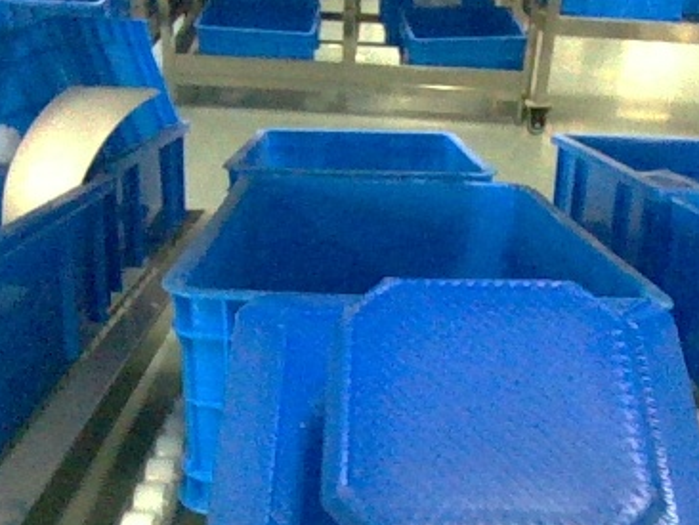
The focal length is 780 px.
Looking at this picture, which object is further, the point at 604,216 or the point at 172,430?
the point at 604,216

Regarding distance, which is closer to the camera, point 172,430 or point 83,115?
point 172,430

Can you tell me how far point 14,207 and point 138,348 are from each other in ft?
0.66

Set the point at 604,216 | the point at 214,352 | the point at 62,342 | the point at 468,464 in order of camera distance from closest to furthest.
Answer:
1. the point at 468,464
2. the point at 214,352
3. the point at 62,342
4. the point at 604,216

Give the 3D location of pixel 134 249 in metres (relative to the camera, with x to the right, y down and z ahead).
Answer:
(-0.273, -0.015, 0.999)

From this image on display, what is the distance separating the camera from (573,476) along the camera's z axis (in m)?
0.06

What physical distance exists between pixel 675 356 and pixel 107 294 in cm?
83.5

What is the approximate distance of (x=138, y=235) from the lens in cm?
100.6

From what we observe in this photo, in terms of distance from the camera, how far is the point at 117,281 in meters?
0.91

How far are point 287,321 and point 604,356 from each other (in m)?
0.03

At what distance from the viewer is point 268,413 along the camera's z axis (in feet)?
0.21

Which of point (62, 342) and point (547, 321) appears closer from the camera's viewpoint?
point (547, 321)

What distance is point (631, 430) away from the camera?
0.06 m

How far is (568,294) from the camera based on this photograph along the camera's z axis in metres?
0.07

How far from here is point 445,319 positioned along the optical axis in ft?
0.21

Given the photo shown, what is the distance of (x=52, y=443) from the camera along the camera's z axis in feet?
1.85

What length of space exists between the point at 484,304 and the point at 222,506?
28 mm

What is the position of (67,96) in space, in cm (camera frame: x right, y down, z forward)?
(-29.9, -17.5, 85.2)

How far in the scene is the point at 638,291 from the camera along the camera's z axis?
1.680ft

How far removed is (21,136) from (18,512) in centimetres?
52.5

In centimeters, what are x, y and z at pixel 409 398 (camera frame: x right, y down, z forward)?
(0.5, 1.1, 6.0)

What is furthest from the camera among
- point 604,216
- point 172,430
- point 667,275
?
point 604,216
